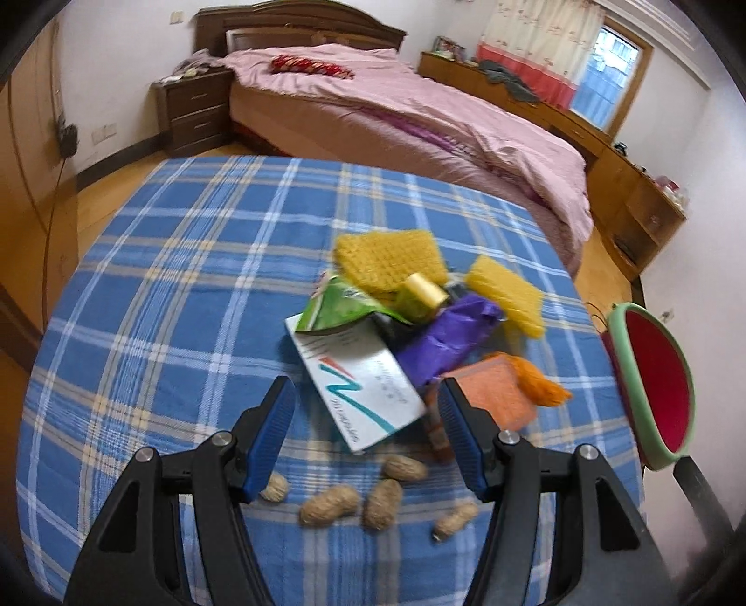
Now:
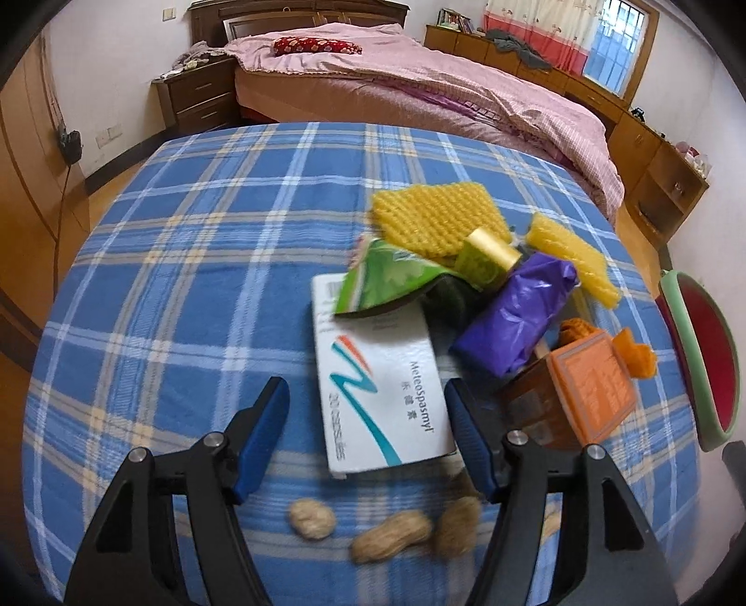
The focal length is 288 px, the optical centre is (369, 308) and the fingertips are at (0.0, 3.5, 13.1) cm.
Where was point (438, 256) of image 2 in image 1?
[384, 292]
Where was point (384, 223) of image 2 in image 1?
[344, 261]
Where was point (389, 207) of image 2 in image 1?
[350, 248]
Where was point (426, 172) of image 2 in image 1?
[389, 214]
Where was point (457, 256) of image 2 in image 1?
[398, 293]
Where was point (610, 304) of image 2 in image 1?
[535, 336]
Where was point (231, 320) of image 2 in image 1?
[218, 333]
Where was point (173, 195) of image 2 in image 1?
[170, 218]
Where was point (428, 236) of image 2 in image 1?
[378, 275]
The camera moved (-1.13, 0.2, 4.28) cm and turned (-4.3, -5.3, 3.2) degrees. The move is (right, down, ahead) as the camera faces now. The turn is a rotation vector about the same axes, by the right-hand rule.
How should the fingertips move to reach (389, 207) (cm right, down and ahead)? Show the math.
Same point in image 1: (350, 248)
Lens distortion: too large to triangulate
Depth: about 17.6 cm
Right of the camera: about 1.2 cm
Down from the camera: about -6.5 cm
Offset = (right, down, depth) - fingertips = (1.2, -6.5, 17.6) - (0.0, 3.5, 13.1) = (1.2, -10.0, 4.5) cm
If I closed now, would that point be between the fingertips? no
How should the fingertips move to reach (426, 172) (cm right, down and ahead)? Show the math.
Same point in image 1: (389, 214)
Lens distortion: too large to triangulate
Depth: about 23.4 cm
Right of the camera: about 5.1 cm
Down from the camera: about -12.2 cm
Offset = (right, down, depth) - fingertips = (5.1, -12.2, 23.4) - (0.0, 3.5, 13.1) = (5.1, -15.7, 10.3) cm
If I closed now, would that point be between the fingertips? no
